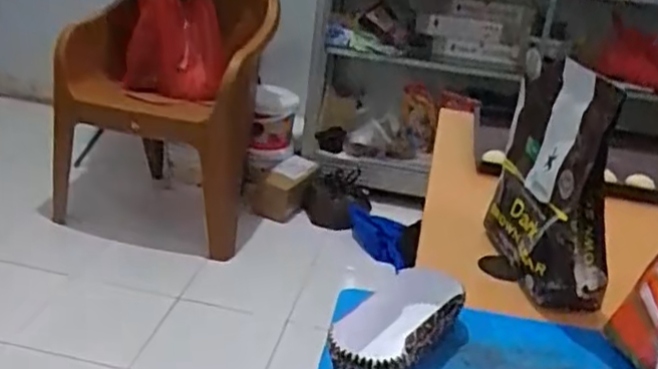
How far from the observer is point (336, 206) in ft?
7.421

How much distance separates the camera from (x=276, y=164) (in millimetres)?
2355

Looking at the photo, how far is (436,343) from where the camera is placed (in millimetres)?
539

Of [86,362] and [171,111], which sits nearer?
[86,362]

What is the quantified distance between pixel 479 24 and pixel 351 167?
659mm

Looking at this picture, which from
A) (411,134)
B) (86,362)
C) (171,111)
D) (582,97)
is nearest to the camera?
(582,97)

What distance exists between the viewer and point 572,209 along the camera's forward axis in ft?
1.950

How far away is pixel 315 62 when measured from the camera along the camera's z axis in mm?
2580

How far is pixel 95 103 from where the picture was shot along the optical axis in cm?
173.6

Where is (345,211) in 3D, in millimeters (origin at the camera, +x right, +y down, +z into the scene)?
(54, 87, 2262)

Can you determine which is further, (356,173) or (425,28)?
(356,173)

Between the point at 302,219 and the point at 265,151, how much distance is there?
26.5cm

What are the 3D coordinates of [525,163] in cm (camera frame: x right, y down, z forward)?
(19.8, -2.1, 69.5)

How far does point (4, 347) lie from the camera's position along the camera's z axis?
1.600 metres

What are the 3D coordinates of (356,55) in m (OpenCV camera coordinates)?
(0.089, -0.418, 2.230)

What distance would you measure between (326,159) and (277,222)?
0.347 metres

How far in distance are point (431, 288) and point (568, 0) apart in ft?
6.325

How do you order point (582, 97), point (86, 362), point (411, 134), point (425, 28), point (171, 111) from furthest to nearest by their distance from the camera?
point (411, 134) > point (425, 28) > point (171, 111) > point (86, 362) > point (582, 97)

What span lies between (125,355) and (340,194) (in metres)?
1.057

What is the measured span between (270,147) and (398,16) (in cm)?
61.8

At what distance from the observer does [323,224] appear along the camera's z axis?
2.284m

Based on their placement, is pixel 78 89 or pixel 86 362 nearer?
pixel 86 362

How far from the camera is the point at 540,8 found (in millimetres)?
2323
